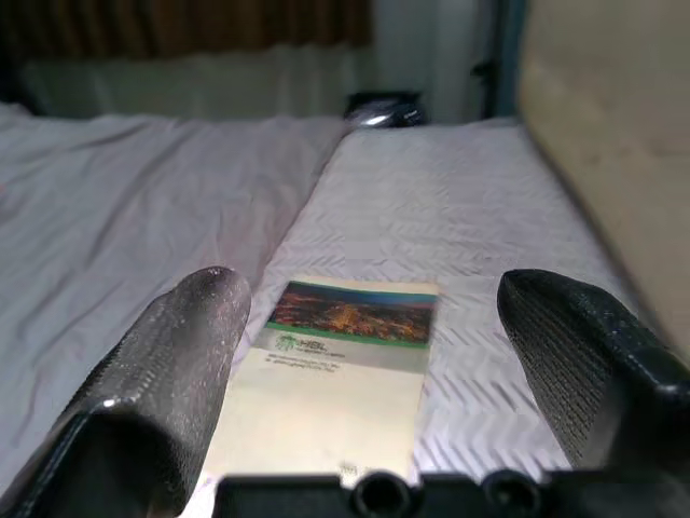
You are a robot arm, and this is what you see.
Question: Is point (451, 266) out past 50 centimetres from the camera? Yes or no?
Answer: yes

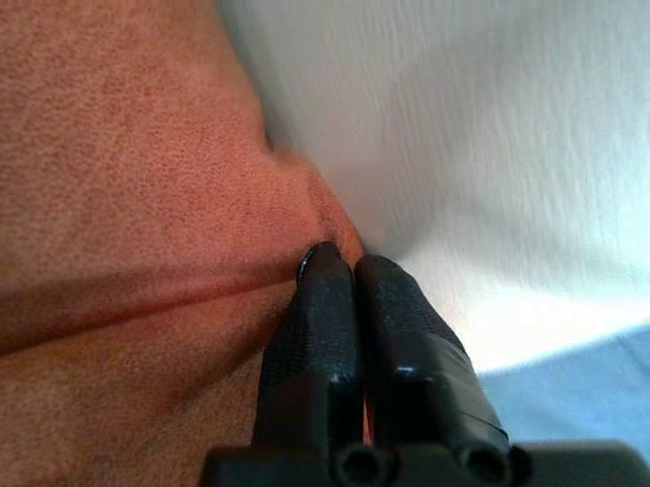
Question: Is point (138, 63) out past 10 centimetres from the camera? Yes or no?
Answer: no

